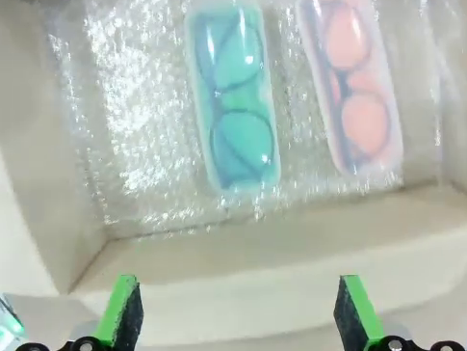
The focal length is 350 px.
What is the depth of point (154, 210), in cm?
31.3
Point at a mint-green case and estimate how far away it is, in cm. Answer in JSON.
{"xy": [233, 94], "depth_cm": 25.6}
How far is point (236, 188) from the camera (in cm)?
28.7
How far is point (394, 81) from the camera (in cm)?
26.9
